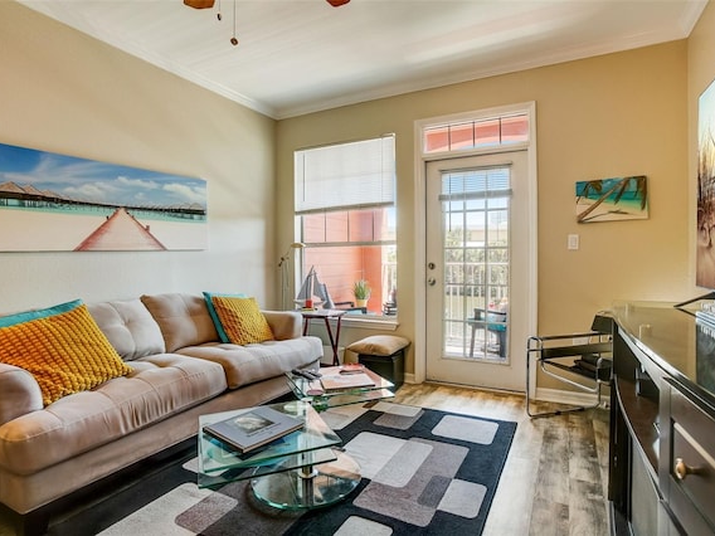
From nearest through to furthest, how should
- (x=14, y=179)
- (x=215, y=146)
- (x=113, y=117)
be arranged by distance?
(x=14, y=179)
(x=113, y=117)
(x=215, y=146)

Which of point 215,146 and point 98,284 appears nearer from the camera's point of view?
point 98,284

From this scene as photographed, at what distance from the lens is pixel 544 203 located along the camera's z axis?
324cm

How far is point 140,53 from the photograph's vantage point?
3205mm

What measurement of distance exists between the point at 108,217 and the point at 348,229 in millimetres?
2098

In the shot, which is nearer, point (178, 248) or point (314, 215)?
point (178, 248)

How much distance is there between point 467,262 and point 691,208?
161 cm

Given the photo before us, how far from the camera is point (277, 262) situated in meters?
4.61

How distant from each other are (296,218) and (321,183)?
48cm

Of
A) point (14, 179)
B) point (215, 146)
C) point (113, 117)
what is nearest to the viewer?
point (14, 179)

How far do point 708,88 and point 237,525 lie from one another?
316 cm

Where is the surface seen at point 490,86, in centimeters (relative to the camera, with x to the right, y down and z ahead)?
(112, -153, 344)

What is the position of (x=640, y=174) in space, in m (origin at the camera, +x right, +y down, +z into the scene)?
(2.04, -0.68, 2.90)

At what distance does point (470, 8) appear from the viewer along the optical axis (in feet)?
8.56

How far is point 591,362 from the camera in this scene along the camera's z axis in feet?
9.35

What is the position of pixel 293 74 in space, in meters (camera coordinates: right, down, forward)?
(-0.55, -1.69, 3.63)

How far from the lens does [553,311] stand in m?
3.24

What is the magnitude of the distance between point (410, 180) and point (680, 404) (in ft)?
10.4

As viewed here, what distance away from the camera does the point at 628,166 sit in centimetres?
293

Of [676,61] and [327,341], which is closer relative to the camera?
[676,61]

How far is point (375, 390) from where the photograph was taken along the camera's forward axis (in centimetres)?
222

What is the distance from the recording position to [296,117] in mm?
4463

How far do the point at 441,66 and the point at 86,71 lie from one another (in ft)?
8.64
